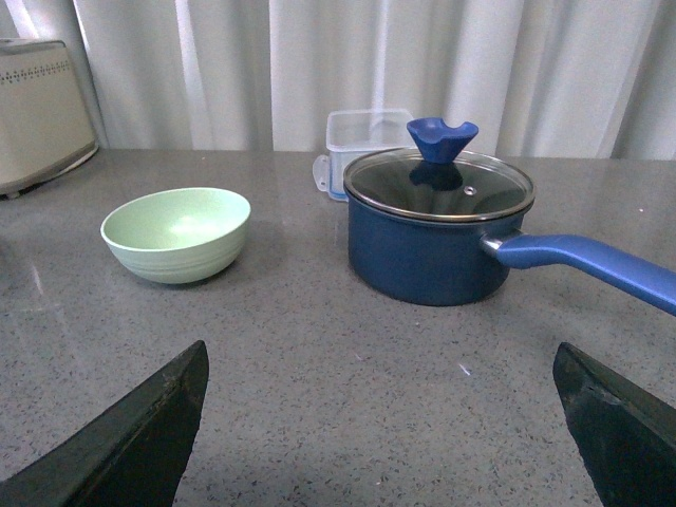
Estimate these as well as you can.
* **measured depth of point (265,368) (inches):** 12
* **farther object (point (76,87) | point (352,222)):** point (76,87)
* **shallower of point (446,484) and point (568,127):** point (446,484)
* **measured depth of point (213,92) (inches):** 27
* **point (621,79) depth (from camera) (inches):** 25
